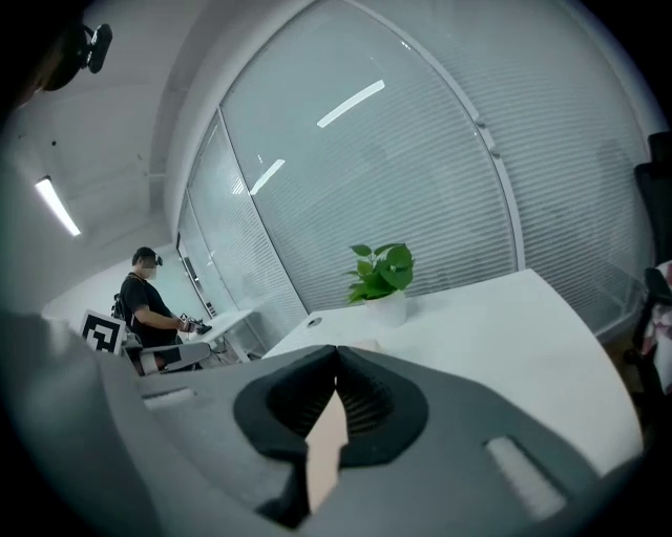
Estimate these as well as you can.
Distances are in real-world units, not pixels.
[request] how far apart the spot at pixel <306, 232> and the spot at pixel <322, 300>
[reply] roughly 39.5 centimeters
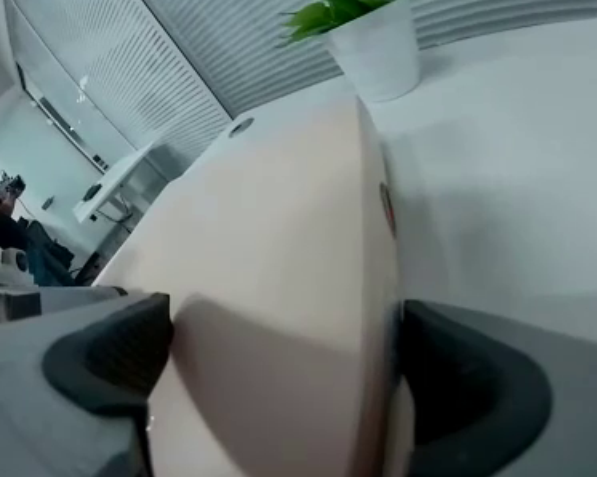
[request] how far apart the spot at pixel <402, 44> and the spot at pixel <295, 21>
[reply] roughly 11.1 centimeters
